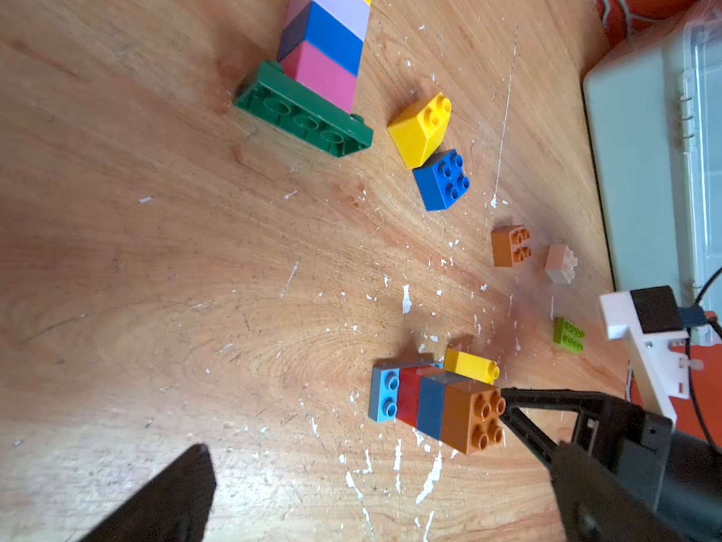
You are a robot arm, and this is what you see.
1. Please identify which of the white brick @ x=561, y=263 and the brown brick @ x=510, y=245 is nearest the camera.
the brown brick
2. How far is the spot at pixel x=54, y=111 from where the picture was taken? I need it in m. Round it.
0.13 m
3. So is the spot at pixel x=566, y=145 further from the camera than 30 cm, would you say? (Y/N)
Y
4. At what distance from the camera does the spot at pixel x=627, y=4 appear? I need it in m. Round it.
0.45 m
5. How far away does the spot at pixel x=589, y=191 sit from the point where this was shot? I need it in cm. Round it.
47 cm
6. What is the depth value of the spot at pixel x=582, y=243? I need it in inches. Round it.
18 in
